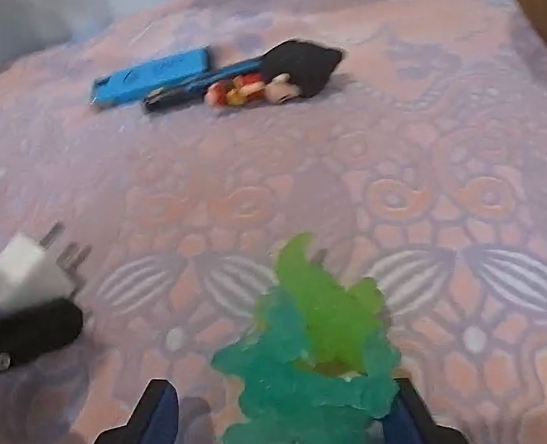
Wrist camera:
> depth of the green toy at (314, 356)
about 11.1 cm
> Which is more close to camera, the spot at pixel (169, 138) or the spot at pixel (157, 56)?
the spot at pixel (169, 138)
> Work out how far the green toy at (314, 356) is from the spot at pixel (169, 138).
about 15.3 cm
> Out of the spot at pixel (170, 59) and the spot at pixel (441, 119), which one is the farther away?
the spot at pixel (170, 59)
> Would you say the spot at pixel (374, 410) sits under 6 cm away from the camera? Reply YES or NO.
NO
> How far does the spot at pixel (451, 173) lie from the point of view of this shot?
about 17.4 cm
